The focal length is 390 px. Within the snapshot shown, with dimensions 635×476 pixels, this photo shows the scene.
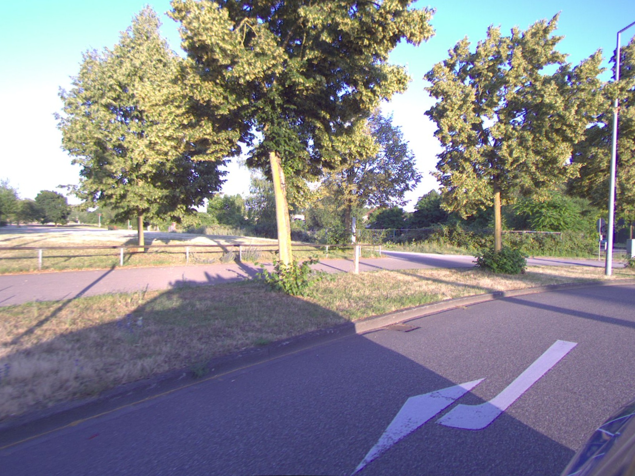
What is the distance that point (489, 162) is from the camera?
16478mm

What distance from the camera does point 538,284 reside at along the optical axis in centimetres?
1181

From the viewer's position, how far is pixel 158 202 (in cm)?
1580

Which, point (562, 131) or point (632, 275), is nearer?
point (562, 131)

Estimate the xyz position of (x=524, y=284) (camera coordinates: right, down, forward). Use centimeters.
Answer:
(566, 123, 1123)

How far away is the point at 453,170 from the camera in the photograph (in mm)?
12883

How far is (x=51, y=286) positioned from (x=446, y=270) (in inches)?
500

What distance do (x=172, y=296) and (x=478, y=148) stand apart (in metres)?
11.6

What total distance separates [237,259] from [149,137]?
27.8 feet

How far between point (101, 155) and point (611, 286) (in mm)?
16903

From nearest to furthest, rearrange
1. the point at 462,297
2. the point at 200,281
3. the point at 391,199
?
the point at 462,297 < the point at 200,281 < the point at 391,199

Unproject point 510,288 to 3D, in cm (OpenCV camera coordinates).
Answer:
(506, 127, 1072)

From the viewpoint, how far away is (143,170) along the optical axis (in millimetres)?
12335

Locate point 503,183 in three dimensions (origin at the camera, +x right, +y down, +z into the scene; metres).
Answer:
(6.84, -1.96, 15.00)

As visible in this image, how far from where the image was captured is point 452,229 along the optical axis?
32.8 metres

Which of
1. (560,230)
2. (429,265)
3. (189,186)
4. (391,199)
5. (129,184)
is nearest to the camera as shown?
(189,186)

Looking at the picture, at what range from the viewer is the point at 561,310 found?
27.3 feet

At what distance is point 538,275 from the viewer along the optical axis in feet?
47.1

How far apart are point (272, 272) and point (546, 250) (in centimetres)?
2824

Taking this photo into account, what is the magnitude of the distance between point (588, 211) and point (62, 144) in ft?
132

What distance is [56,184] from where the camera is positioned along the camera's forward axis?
12382 mm

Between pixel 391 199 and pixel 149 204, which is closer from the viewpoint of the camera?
pixel 149 204

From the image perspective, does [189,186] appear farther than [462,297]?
Yes
